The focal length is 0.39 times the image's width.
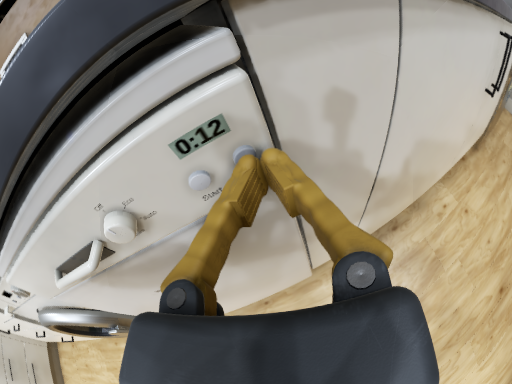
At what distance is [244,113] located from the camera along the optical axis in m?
0.111

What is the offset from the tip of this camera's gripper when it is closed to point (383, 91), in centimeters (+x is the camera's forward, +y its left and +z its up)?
(1.8, -12.1, 8.4)

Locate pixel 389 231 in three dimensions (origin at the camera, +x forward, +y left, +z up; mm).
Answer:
(742, -594, -176)

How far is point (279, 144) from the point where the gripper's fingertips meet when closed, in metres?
0.040

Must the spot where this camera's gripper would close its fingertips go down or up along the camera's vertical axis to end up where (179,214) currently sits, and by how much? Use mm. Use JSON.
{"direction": "down", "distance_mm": 34}

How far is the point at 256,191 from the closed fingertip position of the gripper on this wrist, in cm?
2.2

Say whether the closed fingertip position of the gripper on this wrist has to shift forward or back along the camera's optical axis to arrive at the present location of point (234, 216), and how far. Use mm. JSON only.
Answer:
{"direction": "back", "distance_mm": 30}

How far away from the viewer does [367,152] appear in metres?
0.222

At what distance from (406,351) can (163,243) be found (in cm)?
20.4

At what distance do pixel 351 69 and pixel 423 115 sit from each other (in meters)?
0.196

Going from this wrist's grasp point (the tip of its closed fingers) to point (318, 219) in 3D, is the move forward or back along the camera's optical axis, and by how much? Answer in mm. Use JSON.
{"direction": "back", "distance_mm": 58}

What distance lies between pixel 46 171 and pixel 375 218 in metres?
0.632

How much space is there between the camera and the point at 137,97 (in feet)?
0.274

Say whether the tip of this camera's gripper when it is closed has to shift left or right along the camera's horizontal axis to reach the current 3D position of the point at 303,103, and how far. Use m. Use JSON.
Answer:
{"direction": "right", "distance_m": 0.030}

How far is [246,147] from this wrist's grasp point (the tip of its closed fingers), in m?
0.019

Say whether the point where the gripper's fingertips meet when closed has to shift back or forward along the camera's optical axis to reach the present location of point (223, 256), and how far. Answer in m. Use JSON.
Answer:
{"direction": "back", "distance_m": 0.042}

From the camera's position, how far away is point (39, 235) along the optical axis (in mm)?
100

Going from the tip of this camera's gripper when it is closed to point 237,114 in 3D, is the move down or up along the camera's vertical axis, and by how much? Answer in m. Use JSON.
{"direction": "up", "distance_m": 0.029}

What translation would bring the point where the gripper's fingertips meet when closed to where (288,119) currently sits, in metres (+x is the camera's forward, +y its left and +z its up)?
(0.010, -0.019, 0.040)

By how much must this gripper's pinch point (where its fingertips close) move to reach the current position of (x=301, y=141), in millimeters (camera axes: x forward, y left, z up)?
(33, -34, 28)
